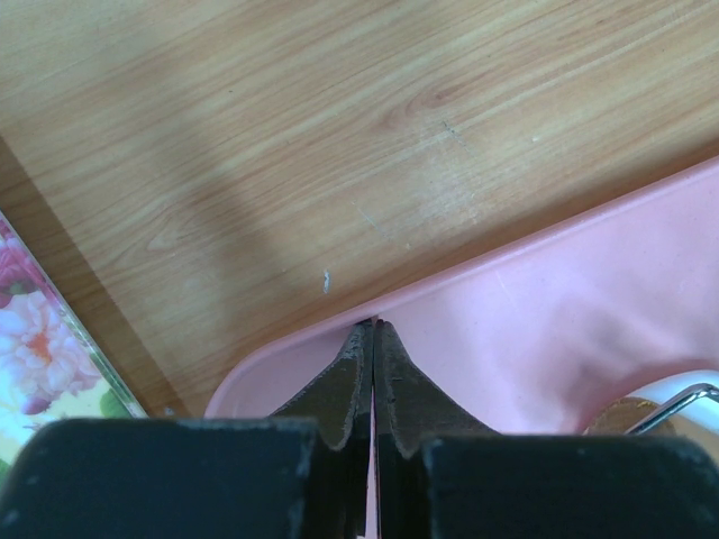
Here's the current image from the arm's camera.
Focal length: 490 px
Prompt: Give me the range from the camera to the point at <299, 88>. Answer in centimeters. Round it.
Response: About 13cm.

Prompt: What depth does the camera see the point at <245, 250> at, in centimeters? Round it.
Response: About 14cm.

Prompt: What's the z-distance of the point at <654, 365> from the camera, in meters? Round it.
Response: About 0.17m.

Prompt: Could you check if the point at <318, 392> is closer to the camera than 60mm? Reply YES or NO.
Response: NO.

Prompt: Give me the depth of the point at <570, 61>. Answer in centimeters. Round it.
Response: About 14cm.

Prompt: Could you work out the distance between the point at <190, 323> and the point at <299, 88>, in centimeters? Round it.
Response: About 8cm.

